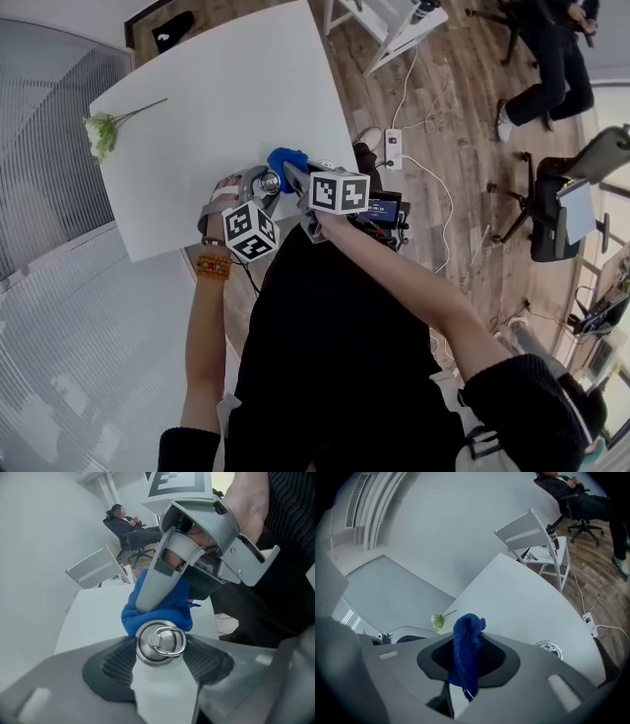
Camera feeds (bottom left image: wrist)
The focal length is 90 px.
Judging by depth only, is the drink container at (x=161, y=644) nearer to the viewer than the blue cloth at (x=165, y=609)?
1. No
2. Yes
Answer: 2
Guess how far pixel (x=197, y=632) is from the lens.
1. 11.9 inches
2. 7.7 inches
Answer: 2
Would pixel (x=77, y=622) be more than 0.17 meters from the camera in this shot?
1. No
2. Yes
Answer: 2
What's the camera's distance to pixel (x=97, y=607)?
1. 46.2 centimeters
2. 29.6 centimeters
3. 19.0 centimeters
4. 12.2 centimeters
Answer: 2
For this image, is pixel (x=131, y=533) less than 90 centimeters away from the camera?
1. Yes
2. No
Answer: 2
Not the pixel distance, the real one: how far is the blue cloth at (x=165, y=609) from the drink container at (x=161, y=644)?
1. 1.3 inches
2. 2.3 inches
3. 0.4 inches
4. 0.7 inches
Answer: 2
